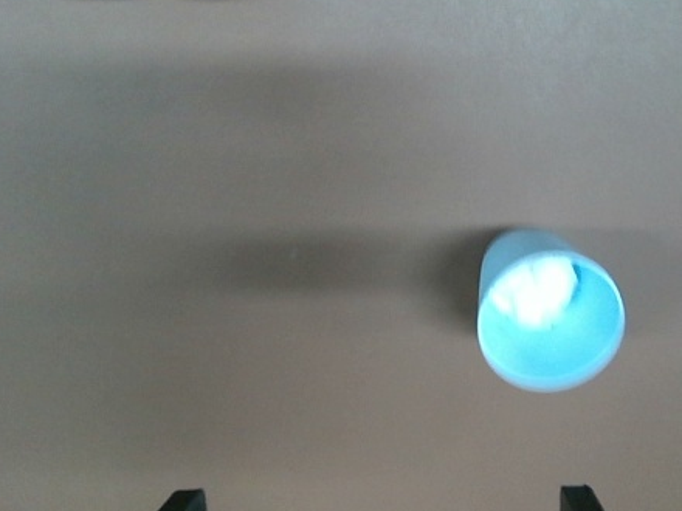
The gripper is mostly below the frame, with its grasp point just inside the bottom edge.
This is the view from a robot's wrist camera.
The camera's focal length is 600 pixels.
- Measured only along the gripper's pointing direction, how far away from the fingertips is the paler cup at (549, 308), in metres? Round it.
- 0.21 metres along the approach axis.
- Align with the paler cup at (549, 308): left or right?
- Easy: right.
